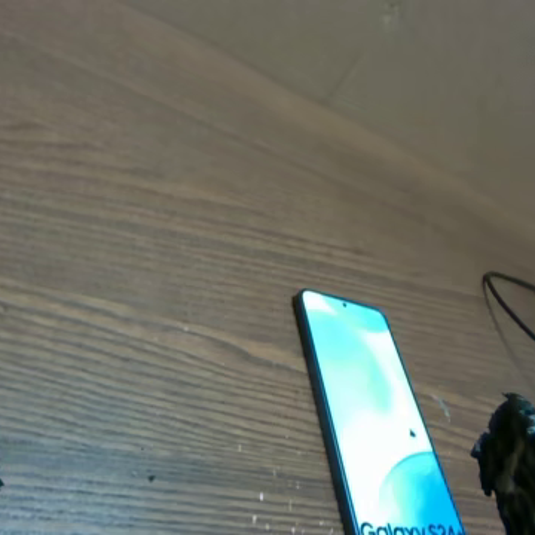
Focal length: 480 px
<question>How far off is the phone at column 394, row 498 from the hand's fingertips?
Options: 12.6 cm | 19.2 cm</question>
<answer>19.2 cm</answer>
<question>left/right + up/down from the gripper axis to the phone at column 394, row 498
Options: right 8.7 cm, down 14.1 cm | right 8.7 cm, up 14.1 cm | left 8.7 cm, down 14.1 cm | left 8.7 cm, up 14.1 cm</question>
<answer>right 8.7 cm, down 14.1 cm</answer>
